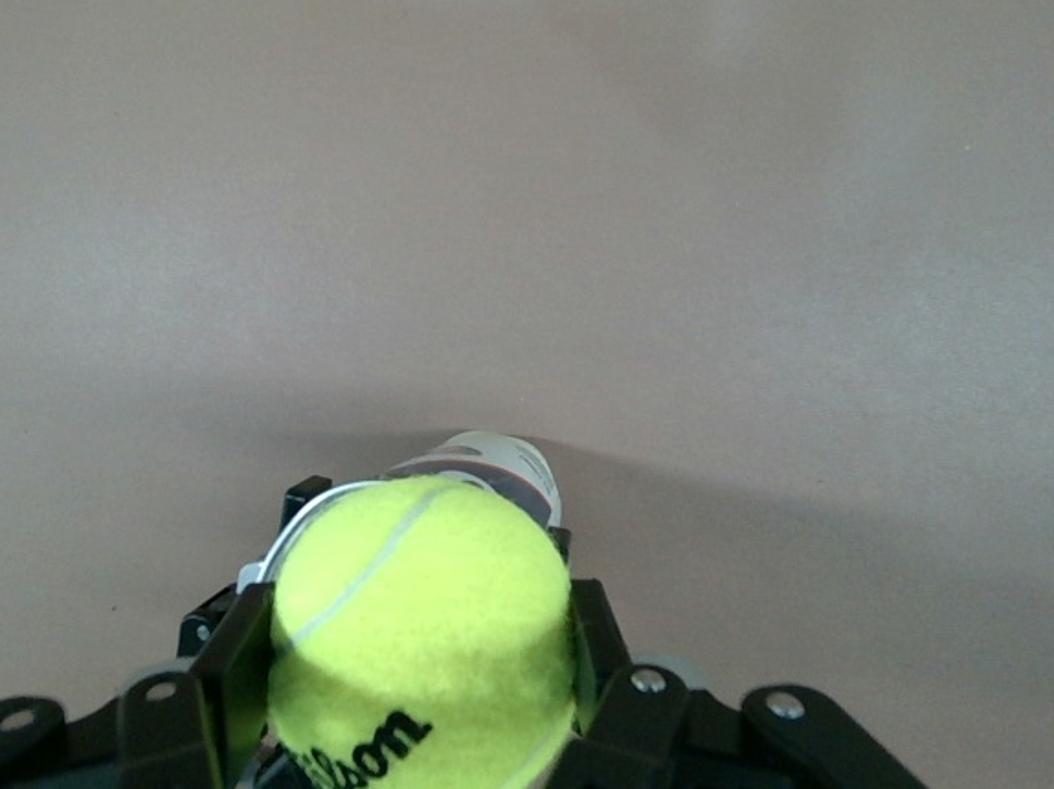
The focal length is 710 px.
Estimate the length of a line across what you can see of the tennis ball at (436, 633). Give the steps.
Physical size ≈ 5.6 cm
Endpoints: (272, 633), (570, 633)
Size in the image = 570 - 272 = 298 px
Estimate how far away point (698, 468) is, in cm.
37.0
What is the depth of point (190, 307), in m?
0.433
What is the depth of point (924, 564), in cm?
34.7
